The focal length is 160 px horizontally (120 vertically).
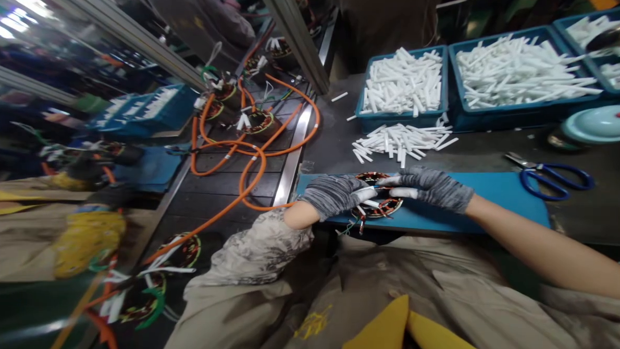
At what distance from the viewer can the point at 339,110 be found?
1.811 feet

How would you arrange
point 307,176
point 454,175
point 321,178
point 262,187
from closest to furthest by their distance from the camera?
point 321,178
point 454,175
point 307,176
point 262,187

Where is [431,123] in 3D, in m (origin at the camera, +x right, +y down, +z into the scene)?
(0.279, -0.157, 0.338)

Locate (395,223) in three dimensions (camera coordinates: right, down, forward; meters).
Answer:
(0.181, 0.137, 0.316)

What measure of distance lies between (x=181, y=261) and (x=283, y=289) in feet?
1.00

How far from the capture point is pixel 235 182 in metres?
0.62

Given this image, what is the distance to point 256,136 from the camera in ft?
2.09

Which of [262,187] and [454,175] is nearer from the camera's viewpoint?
[454,175]

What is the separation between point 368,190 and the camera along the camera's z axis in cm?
26.7

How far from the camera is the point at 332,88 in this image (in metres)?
0.61

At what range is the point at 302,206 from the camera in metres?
0.24

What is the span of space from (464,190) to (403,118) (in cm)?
24.1

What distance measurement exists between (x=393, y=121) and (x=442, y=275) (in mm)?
397

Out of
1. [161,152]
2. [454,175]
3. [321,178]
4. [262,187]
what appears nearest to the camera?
[321,178]

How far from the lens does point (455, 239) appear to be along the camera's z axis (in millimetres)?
347

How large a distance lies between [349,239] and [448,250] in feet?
0.85

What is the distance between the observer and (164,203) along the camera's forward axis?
0.70 meters

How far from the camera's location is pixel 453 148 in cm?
33.5

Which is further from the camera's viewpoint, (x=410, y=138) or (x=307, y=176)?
(x=307, y=176)

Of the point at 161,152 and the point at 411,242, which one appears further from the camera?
the point at 161,152

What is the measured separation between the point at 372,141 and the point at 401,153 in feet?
0.28

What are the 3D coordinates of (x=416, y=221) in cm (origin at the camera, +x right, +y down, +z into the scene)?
(21.9, 13.1, 30.1)

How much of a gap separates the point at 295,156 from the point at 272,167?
8.7cm
